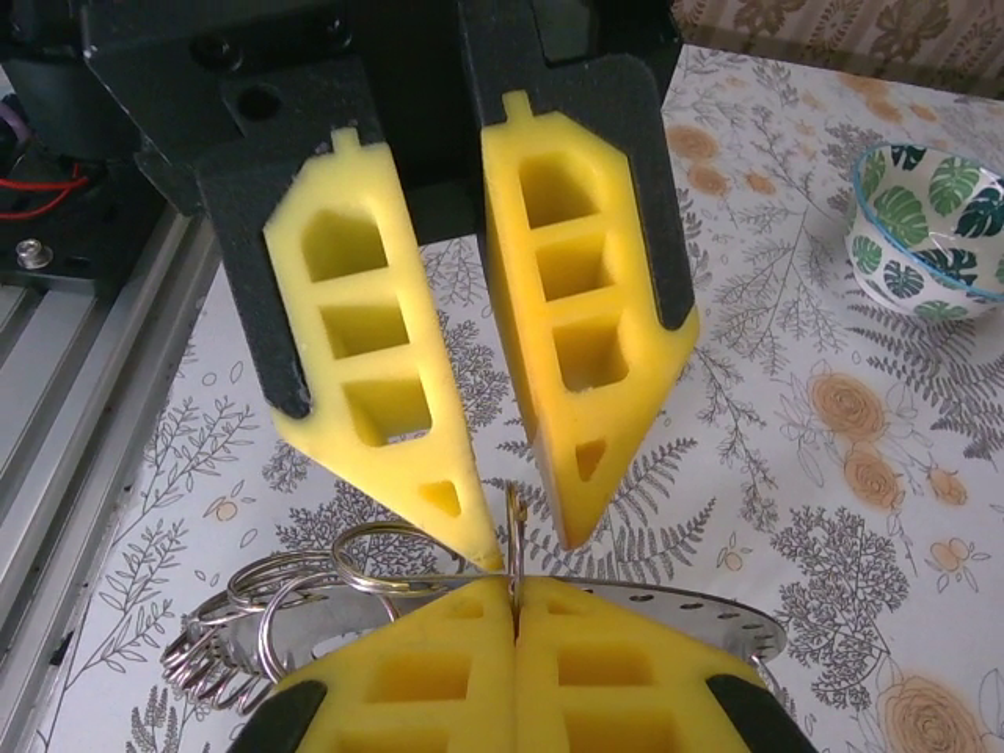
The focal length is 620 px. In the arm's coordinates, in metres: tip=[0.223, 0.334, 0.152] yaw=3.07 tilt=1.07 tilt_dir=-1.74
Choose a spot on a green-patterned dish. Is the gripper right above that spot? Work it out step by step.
Green-patterned dish: pixel (926, 236)
Spot straight below the gripper: (436, 721)
Gap right in the picture ≈ 0.290 m
Gap up in the picture ≈ 0.265 m
Picture right, in the arm's axes = (cos(yaw), sin(yaw)) = (cos(3.07), sin(3.07)) = (-0.997, 0.072)
Picture up, in the arm's axes = (-sin(yaw), cos(yaw)) = (-0.072, -0.997)
Move = gap right × picture right + gap up × picture up = 0.290 × (-0.997, 0.072) + 0.265 × (-0.072, -0.997) = (-0.308, -0.243) m
Goal = tip + move = (0.223, 0.334) + (-0.308, -0.243) = (-0.085, 0.091) m
Distance to move = √((-0.308)² + (-0.243)²) = 0.392 m
Lined up (within 0.02 m)? 0.392 ≥ 0.02, so no
